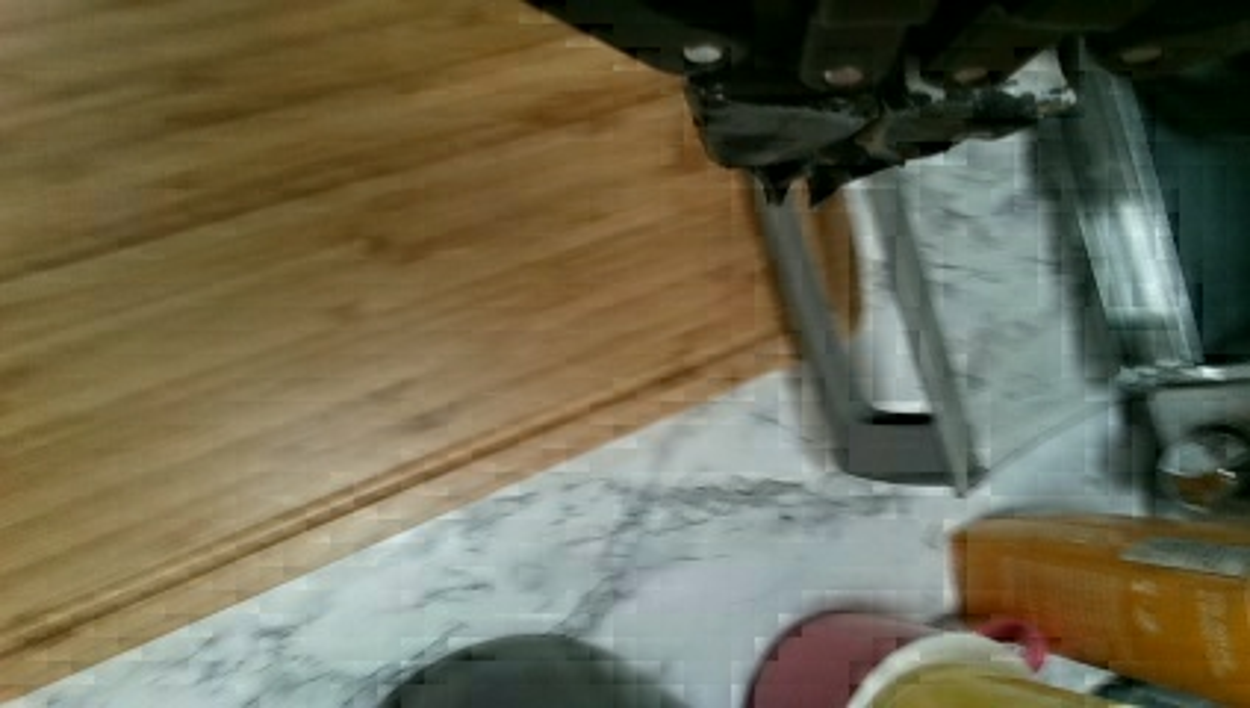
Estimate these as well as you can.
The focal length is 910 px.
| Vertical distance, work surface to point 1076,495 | 0.000 m |
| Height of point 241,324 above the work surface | 0.016 m |
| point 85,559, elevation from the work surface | 0.017 m |
